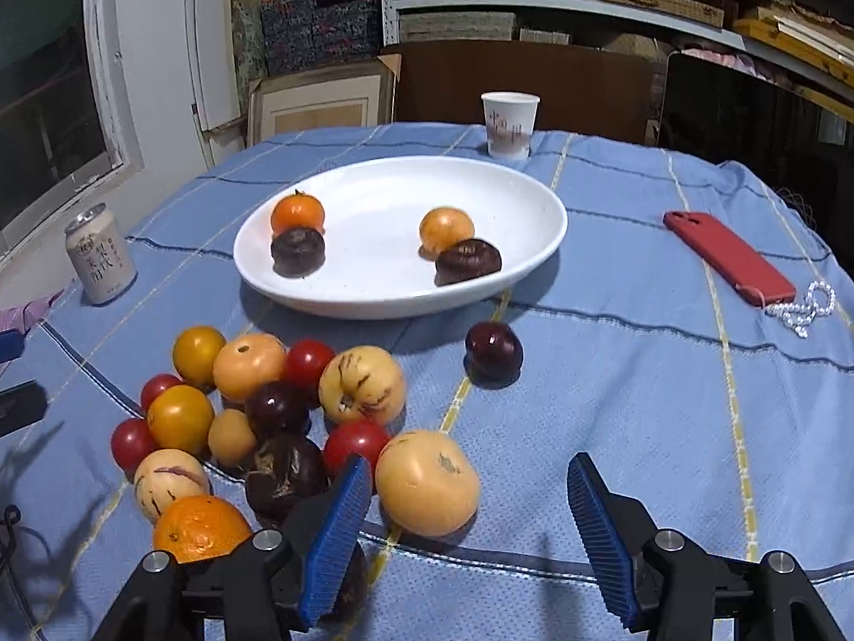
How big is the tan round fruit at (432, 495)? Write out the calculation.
Actual span ≈ 4.2 cm
Endpoints: (394, 437), (456, 530)
Span in pixels = √((456 - 394)² + (530 - 437)²) = 112 px
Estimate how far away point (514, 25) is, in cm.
97.6
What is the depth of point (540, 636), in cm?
12.4
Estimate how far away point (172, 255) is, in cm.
33.1
